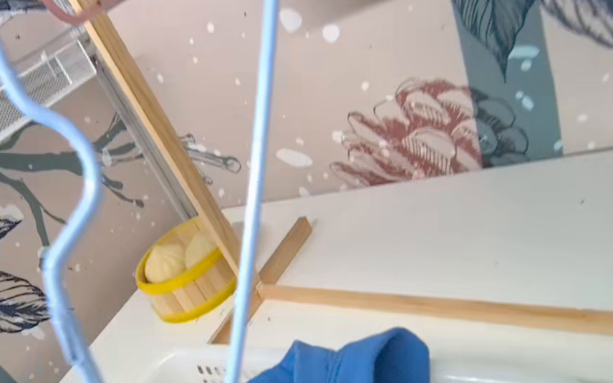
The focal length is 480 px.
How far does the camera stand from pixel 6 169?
0.70m

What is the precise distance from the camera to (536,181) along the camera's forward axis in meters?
0.61

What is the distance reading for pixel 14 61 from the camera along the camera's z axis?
0.74m

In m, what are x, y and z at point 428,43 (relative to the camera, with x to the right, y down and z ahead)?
(0.142, -0.167, 0.681)

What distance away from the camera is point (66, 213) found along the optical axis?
775 millimetres

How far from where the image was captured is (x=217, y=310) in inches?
25.27

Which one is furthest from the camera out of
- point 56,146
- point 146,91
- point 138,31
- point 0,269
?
point 138,31

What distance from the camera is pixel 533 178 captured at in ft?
2.01

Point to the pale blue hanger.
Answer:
(258,142)

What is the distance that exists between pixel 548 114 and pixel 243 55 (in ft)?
1.37

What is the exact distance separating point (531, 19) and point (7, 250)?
75.5 cm

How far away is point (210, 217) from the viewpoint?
1.859 ft

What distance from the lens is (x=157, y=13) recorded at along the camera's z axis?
0.80m

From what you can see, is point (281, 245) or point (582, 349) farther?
point (281, 245)

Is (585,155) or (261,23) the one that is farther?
(261,23)

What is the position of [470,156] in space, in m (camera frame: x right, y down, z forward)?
(0.210, -0.037, 0.717)

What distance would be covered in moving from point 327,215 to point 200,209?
230 millimetres

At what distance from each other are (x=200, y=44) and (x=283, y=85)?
15.1 cm
